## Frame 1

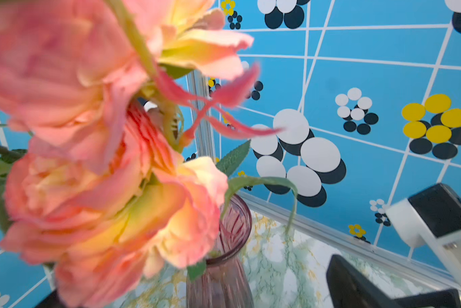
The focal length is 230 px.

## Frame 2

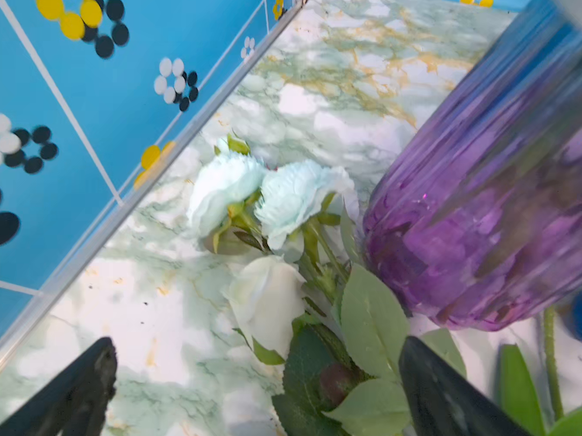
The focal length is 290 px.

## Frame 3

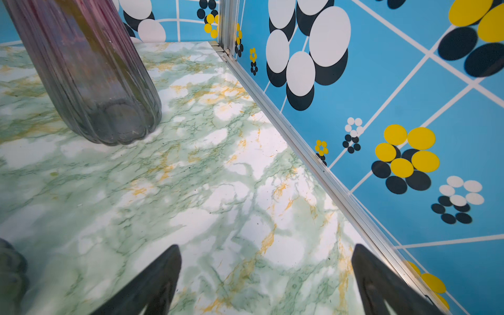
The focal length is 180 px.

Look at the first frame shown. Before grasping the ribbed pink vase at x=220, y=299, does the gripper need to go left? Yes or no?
No.

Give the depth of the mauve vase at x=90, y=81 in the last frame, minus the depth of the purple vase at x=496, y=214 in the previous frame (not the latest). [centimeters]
5.8 centimeters.

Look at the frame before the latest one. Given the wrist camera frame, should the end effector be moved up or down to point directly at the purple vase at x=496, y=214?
Up.

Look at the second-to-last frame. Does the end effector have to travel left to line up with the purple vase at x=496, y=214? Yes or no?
No.

